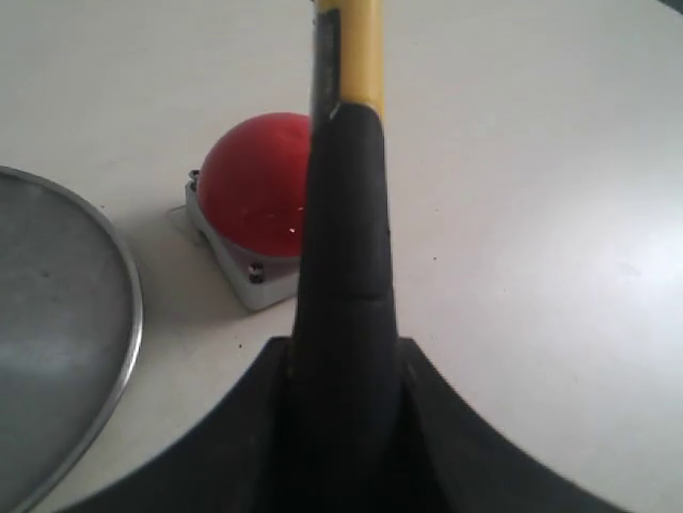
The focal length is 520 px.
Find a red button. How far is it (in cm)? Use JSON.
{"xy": [253, 185], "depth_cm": 24.7}
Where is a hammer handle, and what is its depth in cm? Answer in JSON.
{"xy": [347, 204], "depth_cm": 9.4}
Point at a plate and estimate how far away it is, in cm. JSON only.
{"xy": [64, 310], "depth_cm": 25.1}
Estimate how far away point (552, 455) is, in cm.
25.8
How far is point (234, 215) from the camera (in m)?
0.251
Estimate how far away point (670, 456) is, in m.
0.270
